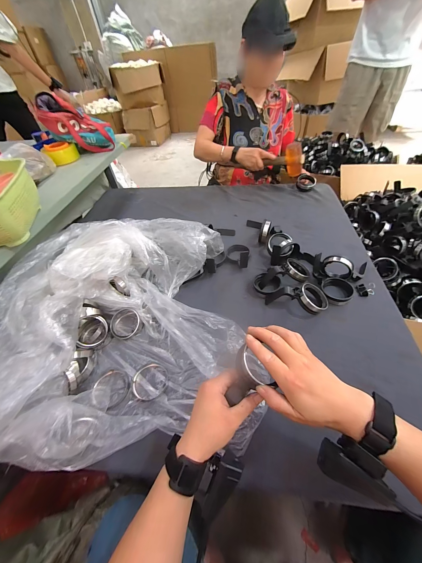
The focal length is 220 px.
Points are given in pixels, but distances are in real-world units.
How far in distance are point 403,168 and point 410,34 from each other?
0.683 m

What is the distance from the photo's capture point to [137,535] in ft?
0.827

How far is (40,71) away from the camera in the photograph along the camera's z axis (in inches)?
55.48

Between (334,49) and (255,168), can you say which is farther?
(334,49)

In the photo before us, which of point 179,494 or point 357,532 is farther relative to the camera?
point 357,532

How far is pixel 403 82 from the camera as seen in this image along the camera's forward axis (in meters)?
1.210

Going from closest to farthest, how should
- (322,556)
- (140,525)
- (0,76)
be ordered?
1. (140,525)
2. (322,556)
3. (0,76)

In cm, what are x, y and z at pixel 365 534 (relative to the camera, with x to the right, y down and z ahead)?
(34.7, 56.7, 49.8)

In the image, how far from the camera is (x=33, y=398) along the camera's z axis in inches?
14.68

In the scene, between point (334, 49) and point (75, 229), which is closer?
point (75, 229)

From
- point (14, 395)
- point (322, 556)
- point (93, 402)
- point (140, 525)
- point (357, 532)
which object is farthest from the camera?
point (322, 556)

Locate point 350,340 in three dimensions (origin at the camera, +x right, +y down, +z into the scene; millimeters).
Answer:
(297, 125, 473)

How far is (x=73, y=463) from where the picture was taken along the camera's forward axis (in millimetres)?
352

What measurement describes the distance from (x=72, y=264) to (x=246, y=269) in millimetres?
424

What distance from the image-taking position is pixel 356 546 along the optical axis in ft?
1.638

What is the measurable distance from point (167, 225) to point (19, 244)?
32.7cm

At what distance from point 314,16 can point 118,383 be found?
2550 millimetres

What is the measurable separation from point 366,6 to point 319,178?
34.05 inches

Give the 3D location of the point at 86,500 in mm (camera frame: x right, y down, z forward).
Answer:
(-348, 611, 621)

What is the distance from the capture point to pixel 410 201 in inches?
28.83

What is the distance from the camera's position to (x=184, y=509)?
0.880 feet

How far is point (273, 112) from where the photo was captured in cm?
97.7

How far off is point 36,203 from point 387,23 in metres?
1.752
